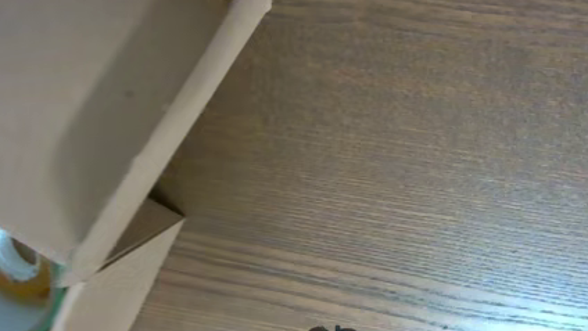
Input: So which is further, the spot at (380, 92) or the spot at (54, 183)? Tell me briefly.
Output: The spot at (380, 92).
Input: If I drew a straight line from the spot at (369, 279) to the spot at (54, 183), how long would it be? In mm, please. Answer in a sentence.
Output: They're about 172 mm apart.
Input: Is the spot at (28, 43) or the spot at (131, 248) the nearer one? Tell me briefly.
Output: Closer: the spot at (28, 43)
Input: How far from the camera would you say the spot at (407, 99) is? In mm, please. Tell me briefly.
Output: Depth: 246 mm.
